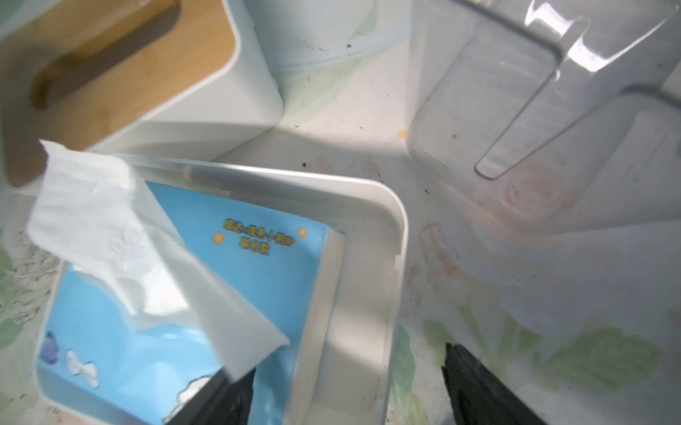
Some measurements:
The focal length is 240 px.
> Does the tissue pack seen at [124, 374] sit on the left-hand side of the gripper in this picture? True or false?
True.
